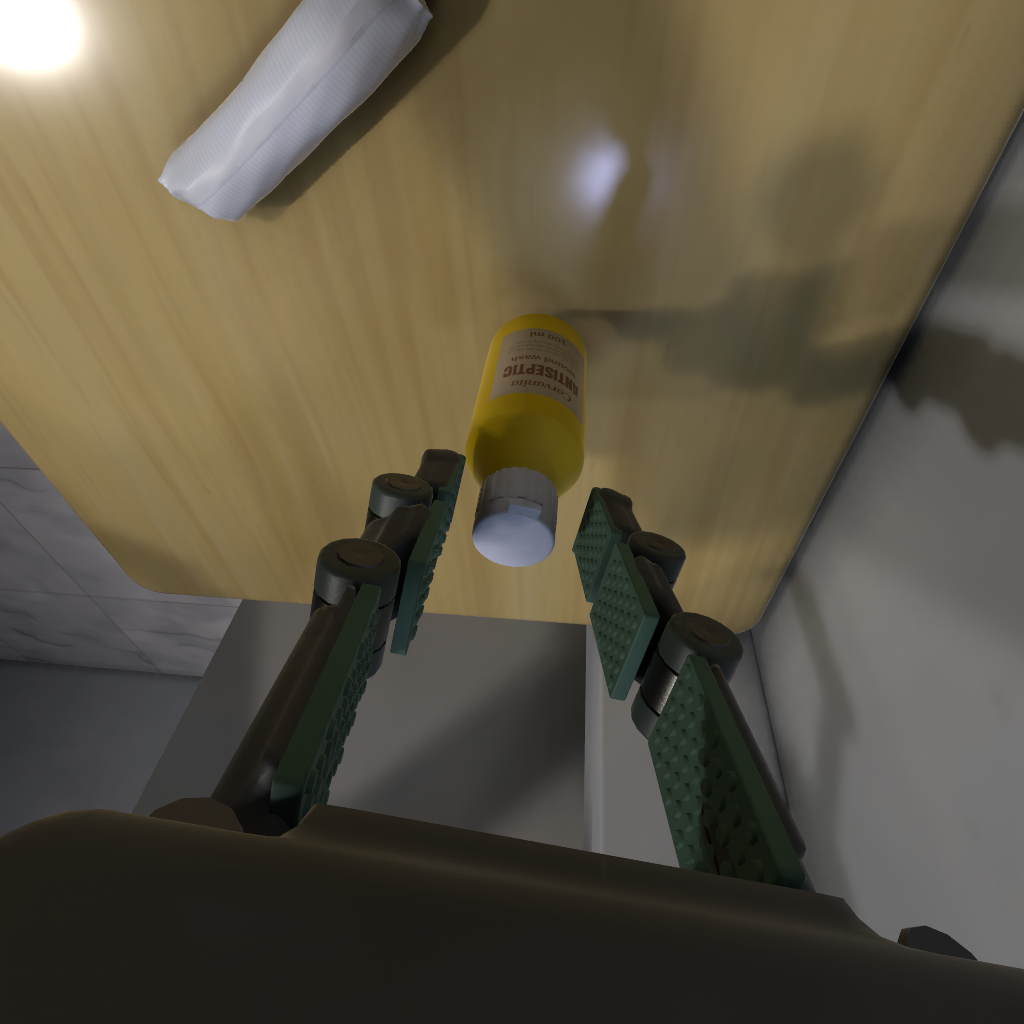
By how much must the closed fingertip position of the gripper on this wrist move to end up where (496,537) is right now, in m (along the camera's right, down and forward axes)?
(-0.007, 0.002, 0.003)

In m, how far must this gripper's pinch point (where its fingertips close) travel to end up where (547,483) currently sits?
0.02

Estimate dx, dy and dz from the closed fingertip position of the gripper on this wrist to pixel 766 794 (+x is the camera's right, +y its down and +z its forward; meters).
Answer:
(0.034, 0.035, -0.089)

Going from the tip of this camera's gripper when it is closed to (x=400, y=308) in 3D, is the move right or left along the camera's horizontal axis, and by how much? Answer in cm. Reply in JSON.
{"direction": "left", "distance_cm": 5.0}

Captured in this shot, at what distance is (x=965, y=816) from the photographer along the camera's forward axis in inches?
7.31

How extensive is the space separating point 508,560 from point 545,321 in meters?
0.10

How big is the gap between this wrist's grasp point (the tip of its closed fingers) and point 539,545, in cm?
0.8

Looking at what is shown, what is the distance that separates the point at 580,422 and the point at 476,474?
0.04 meters

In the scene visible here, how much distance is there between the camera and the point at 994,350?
185mm

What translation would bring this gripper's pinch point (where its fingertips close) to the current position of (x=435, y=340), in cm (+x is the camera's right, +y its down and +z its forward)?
(-3.6, -8.1, 7.8)

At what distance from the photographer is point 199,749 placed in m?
0.66

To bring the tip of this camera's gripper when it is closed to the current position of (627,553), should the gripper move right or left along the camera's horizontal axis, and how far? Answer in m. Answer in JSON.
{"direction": "right", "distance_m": 0.027}

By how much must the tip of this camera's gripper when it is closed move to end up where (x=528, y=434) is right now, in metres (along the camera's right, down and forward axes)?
(0.003, -0.031, 0.013)

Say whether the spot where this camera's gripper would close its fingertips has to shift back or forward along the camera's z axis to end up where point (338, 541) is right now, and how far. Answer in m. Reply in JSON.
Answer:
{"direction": "back", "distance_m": 0.057}

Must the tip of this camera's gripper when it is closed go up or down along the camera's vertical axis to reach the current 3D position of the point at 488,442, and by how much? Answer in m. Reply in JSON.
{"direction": "up", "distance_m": 0.029}

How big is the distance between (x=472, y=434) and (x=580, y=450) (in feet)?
0.12

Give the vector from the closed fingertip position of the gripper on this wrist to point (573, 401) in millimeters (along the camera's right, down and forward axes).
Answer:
(19, -45, 30)

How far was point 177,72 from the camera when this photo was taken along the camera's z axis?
18.7cm

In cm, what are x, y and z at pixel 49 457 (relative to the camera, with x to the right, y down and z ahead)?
(-26.7, -3.1, 32.8)

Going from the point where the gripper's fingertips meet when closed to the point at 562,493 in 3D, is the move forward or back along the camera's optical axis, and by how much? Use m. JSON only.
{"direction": "forward", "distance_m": 0.027}
